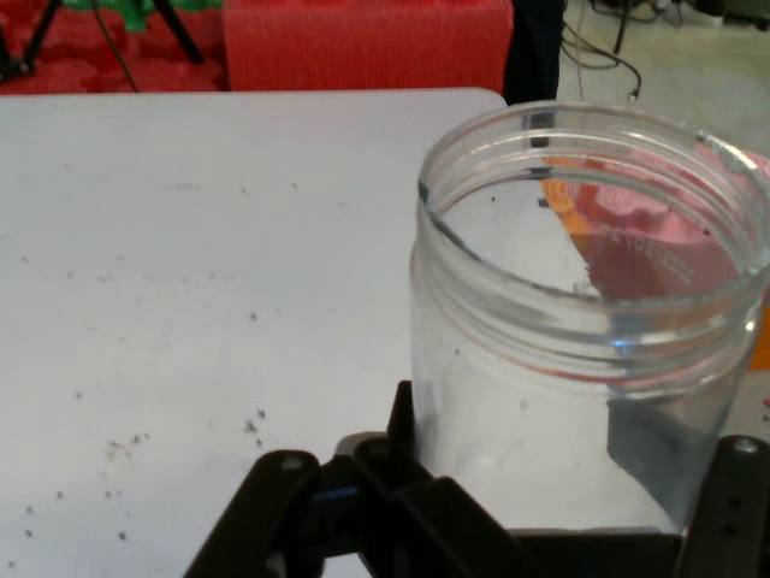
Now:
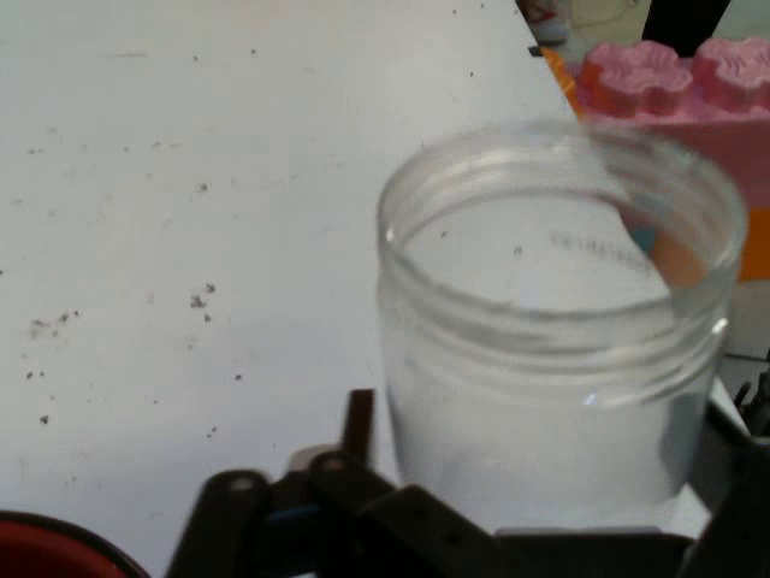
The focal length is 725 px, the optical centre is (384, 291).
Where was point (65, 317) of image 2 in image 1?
[137, 439]
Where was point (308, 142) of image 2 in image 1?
[343, 274]
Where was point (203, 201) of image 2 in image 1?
[253, 330]
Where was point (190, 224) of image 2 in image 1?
[242, 352]
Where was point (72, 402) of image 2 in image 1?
[146, 520]
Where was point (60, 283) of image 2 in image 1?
[132, 407]
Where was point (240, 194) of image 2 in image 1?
[284, 323]
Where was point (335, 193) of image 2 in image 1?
[367, 324]
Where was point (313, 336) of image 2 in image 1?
hidden
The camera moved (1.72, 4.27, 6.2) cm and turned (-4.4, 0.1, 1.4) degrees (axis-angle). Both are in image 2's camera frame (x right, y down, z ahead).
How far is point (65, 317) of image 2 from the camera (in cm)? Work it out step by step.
Same point in image 1: (137, 439)
Lens distortion: small
With the camera's turn undone = (137, 439) rotated by (4.4, -0.1, -1.4) degrees = (142, 388)
Parallax in x = 142 − 65 = 77 px
Pixels from centre = 142 − 384 = -242 px
Depth = (focal length × move right − pixels from centre × move ahead) ÷ parallax = (725 × 1.72 − (-242) × 6.2) ÷ 77 = (1247 − (-1500.4)) ÷ 77 = 2747.4 ÷ 77 = 35.7 cm
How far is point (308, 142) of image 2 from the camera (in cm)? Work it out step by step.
Same point in image 1: (343, 274)
Lens distortion: small
With the camera's turn undone = (343, 274) rotated by (4.4, -0.1, -1.4) degrees = (340, 219)
Parallax in y = 219 − 142 = 77 px
Pixels from centre = 219 − 291 = -72 px
Depth = (focal length × move down − pixels from centre × move ahead) ÷ parallax = (725 × 4.27 − (-72) × 6.2) ÷ 77 = (3095.75 − (-446.4)) ÷ 77 = 3542.15 ÷ 77 = 46.0 cm
